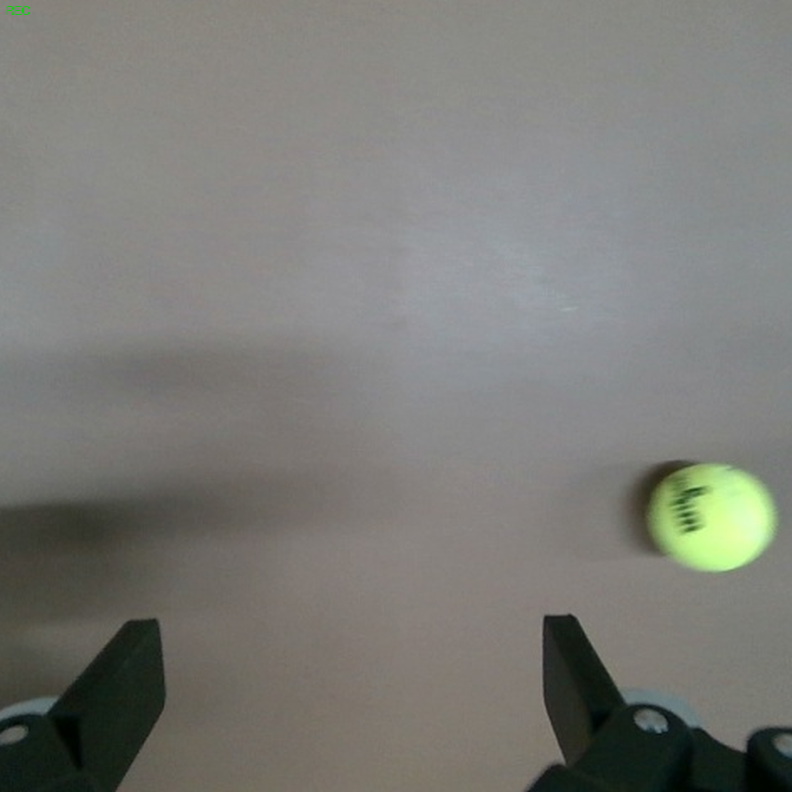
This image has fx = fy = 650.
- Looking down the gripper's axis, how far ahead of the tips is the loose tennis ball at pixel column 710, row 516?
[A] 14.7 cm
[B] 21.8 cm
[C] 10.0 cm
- B
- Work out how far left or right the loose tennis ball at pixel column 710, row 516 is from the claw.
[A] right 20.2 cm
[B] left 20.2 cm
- A
